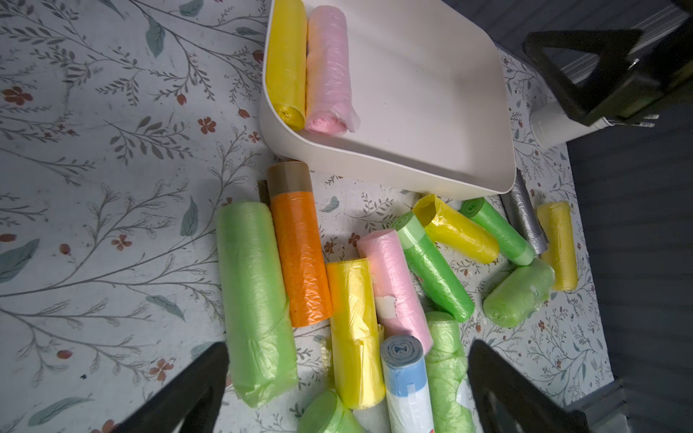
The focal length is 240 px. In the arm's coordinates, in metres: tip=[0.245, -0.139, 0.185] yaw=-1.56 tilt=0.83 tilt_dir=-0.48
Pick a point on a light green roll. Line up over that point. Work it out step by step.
Light green roll: pixel (255, 300)
Going straight down, the gripper lands at: (277, 315)
Offset right in the picture ≈ -0.019 m
Offset up in the picture ≈ 0.011 m
Picture right, in the arm's axes = (cos(yaw), sin(yaw)) = (cos(-1.56), sin(-1.56)) = (0.011, -1.000)
Picture up, in the arm's axes = (-sin(yaw), cos(yaw)) = (1.000, 0.011)
Move = offset right × picture right + offset up × picture up = -0.019 × (0.011, -1.000) + 0.011 × (1.000, 0.011) = (0.011, 0.019) m
Target = tip + move = (0.245, -0.139) + (0.011, 0.019) = (0.256, -0.120) m
Length of the move = √(0.011² + 0.019²) = 0.022 m
Lined up before the move (within 0.02 m)? 0.022 ≥ 0.02, so no
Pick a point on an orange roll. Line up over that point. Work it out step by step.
Orange roll: pixel (299, 254)
Going straight down, the gripper lands at: (277, 315)
Offset right in the picture ≈ 0.019 m
Offset up in the picture ≈ 0.048 m
Picture right, in the arm's axes = (cos(yaw), sin(yaw)) = (cos(-1.56), sin(-1.56)) = (0.011, -1.000)
Picture up, in the arm's axes = (-sin(yaw), cos(yaw)) = (1.000, 0.011)
Move = offset right × picture right + offset up × picture up = 0.019 × (0.011, -1.000) + 0.048 × (1.000, 0.011) = (0.048, -0.018) m
Target = tip + move = (0.245, -0.139) + (0.048, -0.018) = (0.293, -0.157) m
Length of the move = √(0.048² + (-0.018)²) = 0.051 m
Lined up before the move (within 0.02 m)? 0.051 ≥ 0.02, so no
